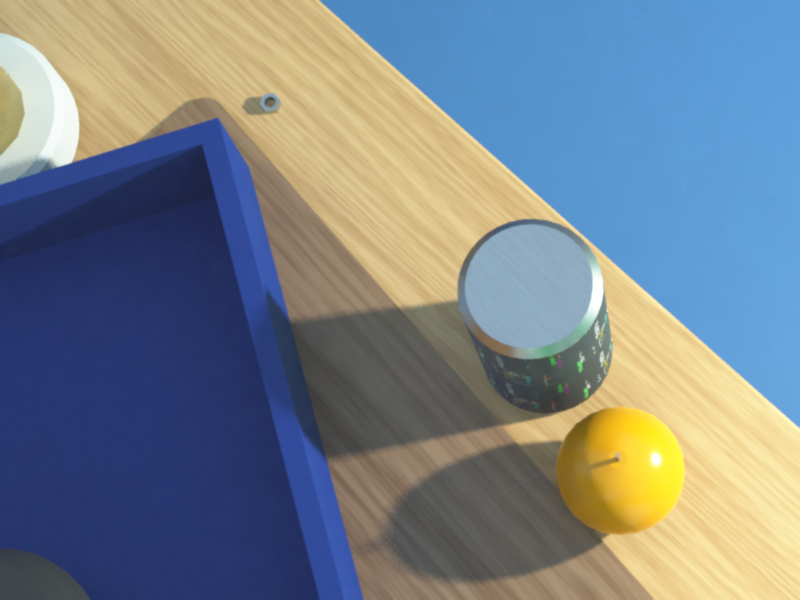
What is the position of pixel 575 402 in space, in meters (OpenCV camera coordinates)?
(0.087, 0.051, 1.029)

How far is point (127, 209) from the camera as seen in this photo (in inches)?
42.46

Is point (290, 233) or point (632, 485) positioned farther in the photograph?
point (290, 233)

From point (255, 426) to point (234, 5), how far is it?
0.773 ft

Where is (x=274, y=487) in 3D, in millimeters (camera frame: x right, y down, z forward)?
(-63, 94, 1046)

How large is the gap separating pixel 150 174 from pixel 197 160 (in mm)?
25

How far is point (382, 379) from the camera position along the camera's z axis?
105.7 centimetres

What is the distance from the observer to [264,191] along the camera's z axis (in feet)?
3.586

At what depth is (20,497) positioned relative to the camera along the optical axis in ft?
3.488

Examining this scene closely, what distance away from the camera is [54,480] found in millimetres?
1063

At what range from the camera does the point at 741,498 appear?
1.018 m

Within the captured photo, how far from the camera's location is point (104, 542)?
105.1 centimetres

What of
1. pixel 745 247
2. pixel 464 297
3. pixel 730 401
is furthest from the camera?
pixel 745 247

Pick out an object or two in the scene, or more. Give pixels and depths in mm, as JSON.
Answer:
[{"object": "nut", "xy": [274, 107], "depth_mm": 1102}]

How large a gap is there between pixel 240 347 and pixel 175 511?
9.0 centimetres

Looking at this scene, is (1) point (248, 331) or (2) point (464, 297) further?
(1) point (248, 331)

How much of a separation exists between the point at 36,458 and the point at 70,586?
0.367 ft

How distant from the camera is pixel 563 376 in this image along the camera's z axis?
97.2 centimetres
